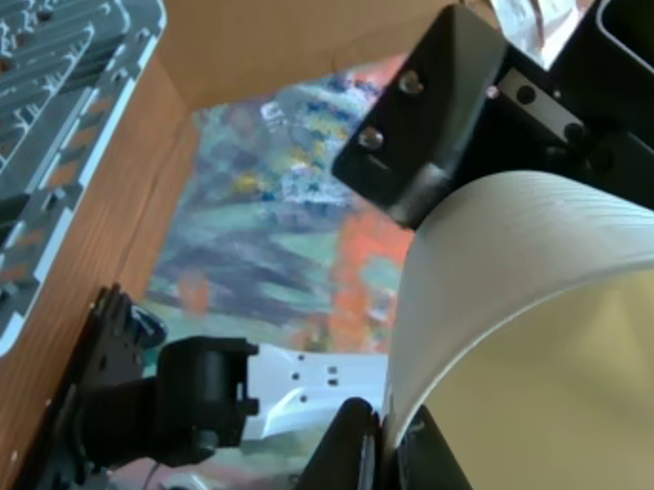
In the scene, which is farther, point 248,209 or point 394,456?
point 248,209

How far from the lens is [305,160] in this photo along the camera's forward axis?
100.7 cm

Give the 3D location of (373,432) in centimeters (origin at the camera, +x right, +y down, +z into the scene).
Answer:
(0.6, 2.5, 8.4)

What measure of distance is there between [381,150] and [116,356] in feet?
1.621

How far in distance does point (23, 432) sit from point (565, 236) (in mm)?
511

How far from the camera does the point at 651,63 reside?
177 millimetres

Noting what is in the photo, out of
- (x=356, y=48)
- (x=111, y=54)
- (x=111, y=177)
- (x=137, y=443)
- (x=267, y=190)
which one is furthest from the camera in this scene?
(x=267, y=190)

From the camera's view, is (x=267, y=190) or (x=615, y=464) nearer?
(x=615, y=464)

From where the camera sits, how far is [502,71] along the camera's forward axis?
7.68 inches

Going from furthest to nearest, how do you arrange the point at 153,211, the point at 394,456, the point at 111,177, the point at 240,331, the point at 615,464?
the point at 240,331
the point at 153,211
the point at 111,177
the point at 615,464
the point at 394,456

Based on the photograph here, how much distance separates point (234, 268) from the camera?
3.864ft

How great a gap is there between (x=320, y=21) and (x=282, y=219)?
36.7 cm

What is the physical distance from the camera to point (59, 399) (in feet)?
1.775

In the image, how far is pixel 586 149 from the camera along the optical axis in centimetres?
19.1

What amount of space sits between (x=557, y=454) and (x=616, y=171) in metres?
0.093

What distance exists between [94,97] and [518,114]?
0.471 m

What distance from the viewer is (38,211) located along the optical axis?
1.513 feet

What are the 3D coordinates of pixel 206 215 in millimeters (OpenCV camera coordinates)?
(-207, -53, 1100)

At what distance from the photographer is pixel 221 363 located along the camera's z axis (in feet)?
1.566

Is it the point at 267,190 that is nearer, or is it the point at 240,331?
the point at 267,190

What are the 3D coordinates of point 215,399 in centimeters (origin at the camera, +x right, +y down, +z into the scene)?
(-7.9, 11.1, 46.2)

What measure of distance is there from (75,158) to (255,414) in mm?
248

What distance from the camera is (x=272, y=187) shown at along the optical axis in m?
1.048
